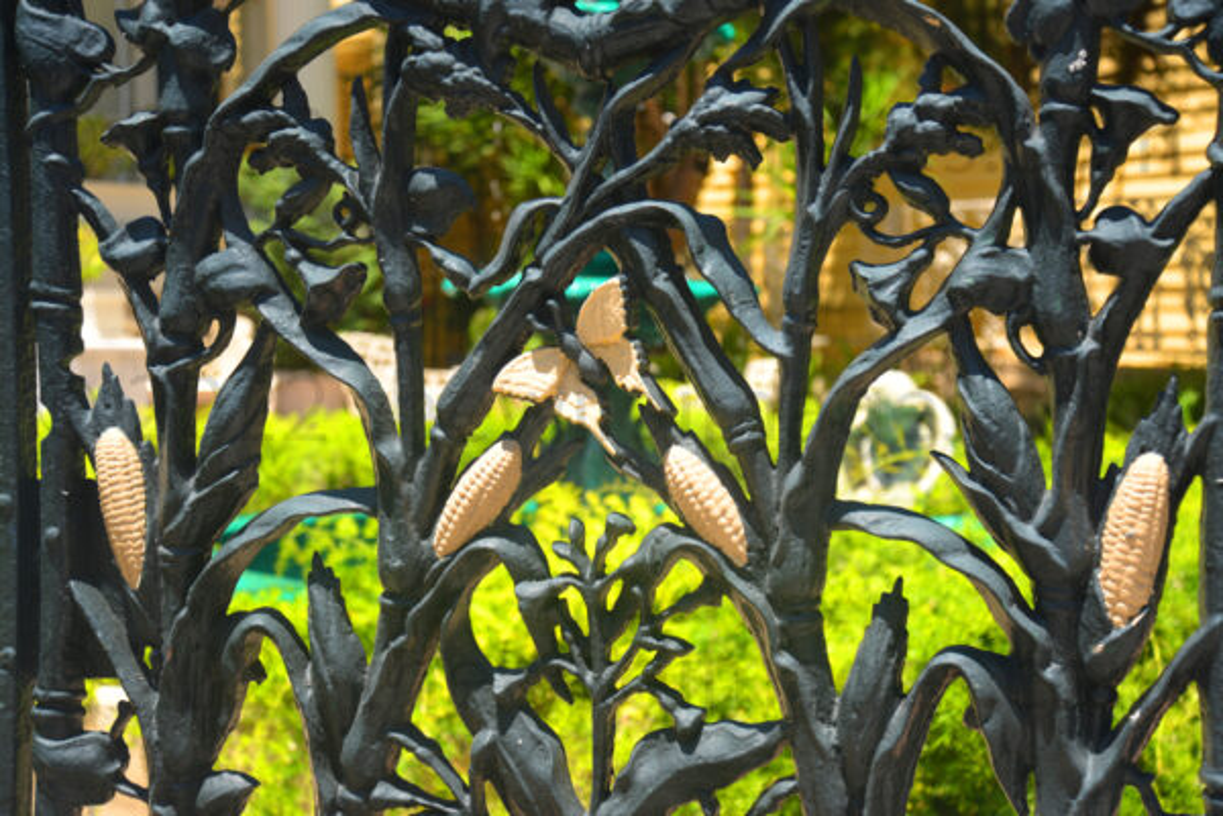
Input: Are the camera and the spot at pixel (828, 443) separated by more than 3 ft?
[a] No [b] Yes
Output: b
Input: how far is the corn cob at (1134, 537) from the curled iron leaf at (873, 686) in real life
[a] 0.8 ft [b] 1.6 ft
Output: a
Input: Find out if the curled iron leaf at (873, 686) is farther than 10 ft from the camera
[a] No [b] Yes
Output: a
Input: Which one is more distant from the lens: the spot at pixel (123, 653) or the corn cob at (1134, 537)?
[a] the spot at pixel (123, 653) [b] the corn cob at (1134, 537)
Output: a
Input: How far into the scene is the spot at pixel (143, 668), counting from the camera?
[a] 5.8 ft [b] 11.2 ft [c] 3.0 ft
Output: a
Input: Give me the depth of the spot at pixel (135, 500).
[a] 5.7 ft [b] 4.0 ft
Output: a
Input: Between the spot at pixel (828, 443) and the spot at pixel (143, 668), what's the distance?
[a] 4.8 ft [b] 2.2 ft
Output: b
